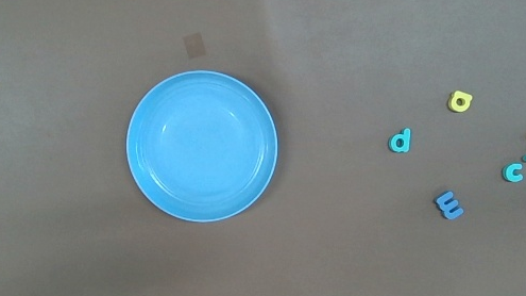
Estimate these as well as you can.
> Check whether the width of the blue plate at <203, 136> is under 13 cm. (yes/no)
No.
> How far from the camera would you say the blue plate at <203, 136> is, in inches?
21.7 in.
